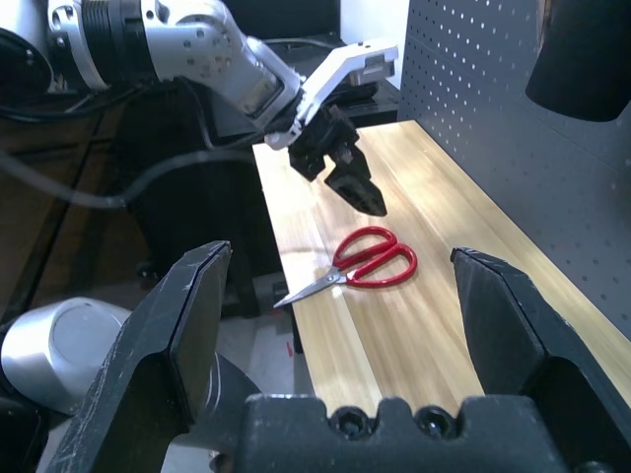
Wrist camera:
Q: Range to the point at (586, 123), in centimeters?
A: 35.6 cm.
Q: What's the z-distance of the point at (366, 274) from the camera, in centimeters?
A: 42.7 cm.
Q: Guess how far the point at (561, 18) is from the lens. In centimeters, please.
A: 23.4 cm.
Q: How far is the point at (54, 345) from me, looking through this camera, in centimeters?
A: 29.7 cm.
Q: Calculate the distance from the point at (366, 274) to the point at (54, 345). In centimeters, please.
A: 28.9 cm.
Q: The point at (584, 46) — depth, in centimeters?
A: 22.8 cm.
Q: quick q: the point at (269, 401) under 3 cm from the cam? True or false?
A: False.
Q: Please determine how far apart the point at (586, 123) and the point at (584, 46) are. In centimeters, please.
A: 15.8 cm.
